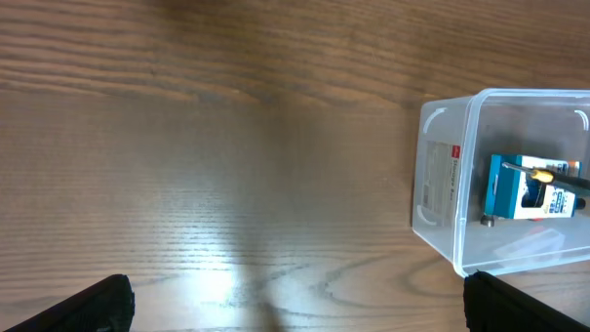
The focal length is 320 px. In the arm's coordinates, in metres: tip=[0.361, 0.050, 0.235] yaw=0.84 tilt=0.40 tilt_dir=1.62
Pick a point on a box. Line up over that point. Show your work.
Box: at (525, 190)
Spot straight below the gripper: (242, 168)
Error right in the image ≈ 0.326 m
Error up in the image ≈ -0.031 m
Image right, in the arm's axes = (cos(yaw), sin(yaw)) = (cos(0.84), sin(0.84)) = (0.667, 0.745)
Image up, in the arm's axes = (-sin(yaw), cos(yaw)) = (-0.745, 0.667)
Move = error right * image right + error up * image up = 0.326 * (0.667, 0.745) + (-0.031) * (-0.745, 0.667) = (0.241, 0.222) m
Target = tip + move = (0.361, 0.050) + (0.241, 0.222) = (0.602, 0.272) m
Length of the move = sqrt(0.241^2 + 0.222^2) = 0.328 m
Lined up already (within 0.02 m)? 0.328 >= 0.02, so no
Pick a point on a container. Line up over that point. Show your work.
Container: at (438, 186)
Spot straight below the gripper: (242, 168)
Error right in the image ≈ 0.202 m
Error up in the image ≈ -0.019 m
Image right, in the arm's axes = (cos(yaw), sin(yaw)) = (cos(0.84), sin(0.84)) = (0.667, 0.745)
Image up, in the arm's axes = (-sin(yaw), cos(yaw)) = (-0.745, 0.667)
Move = error right * image right + error up * image up = 0.202 * (0.667, 0.745) + (-0.019) * (-0.745, 0.667) = (0.149, 0.138) m
Target = tip + move = (0.361, 0.050) + (0.149, 0.138) = (0.510, 0.188) m
Length of the move = sqrt(0.149^2 + 0.138^2) = 0.203 m
Lined up already (within 0.02 m)? 0.203 >= 0.02, so no
